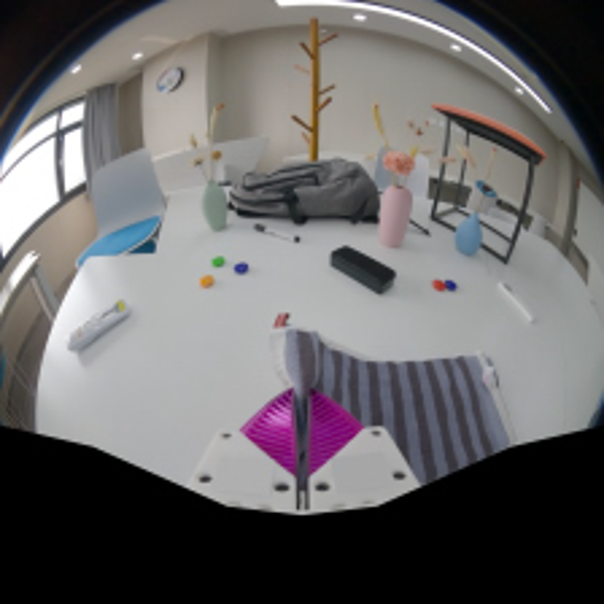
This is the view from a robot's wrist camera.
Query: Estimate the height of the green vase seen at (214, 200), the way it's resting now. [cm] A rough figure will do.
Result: approx. 13 cm
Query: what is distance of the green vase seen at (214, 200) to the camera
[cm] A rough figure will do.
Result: approx. 57 cm
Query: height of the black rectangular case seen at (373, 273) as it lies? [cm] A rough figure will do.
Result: approx. 3 cm
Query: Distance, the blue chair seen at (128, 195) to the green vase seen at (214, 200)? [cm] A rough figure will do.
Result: approx. 74 cm
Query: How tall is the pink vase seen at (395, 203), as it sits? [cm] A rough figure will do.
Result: approx. 14 cm
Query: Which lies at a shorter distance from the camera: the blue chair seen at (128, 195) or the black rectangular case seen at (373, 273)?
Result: the black rectangular case
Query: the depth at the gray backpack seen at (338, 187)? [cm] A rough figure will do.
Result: approx. 61 cm
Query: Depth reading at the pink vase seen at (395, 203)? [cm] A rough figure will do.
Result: approx. 49 cm
